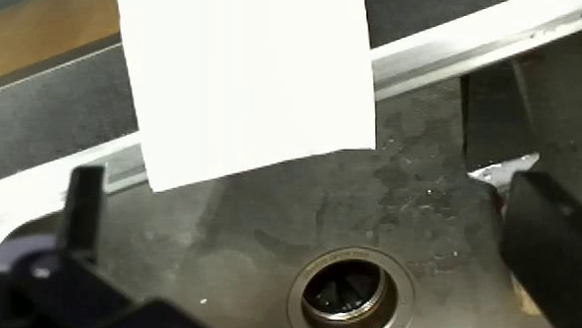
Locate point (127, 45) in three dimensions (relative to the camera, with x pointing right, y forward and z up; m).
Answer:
(-0.097, 0.419, 0.071)

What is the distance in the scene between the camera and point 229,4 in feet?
1.38

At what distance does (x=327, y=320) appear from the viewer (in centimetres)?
70.4

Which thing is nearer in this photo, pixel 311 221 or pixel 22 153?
pixel 22 153

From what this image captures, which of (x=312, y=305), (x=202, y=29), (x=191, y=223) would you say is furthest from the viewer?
(x=312, y=305)

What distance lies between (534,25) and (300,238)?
0.27m

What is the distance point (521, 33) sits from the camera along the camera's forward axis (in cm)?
45.6

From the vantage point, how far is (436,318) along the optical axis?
696mm

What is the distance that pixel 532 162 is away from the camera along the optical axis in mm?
636

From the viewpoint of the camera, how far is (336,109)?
451 millimetres

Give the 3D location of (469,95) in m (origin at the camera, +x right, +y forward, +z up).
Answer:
(0.140, 0.609, 0.055)

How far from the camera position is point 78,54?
0.42 meters

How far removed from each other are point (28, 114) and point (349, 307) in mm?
394

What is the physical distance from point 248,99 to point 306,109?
36 millimetres

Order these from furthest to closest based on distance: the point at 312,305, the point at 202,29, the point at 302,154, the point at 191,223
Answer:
the point at 312,305, the point at 191,223, the point at 302,154, the point at 202,29

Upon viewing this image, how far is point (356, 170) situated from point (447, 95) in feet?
0.31

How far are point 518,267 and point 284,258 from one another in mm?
490

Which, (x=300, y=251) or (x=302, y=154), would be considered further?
(x=300, y=251)

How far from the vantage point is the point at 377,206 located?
0.64m

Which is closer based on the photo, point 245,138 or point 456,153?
point 245,138

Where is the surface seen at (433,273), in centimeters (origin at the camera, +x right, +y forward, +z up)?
(12.3, 67.6, -9.5)

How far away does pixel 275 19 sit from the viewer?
0.43m

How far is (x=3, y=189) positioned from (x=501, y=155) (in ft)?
1.31
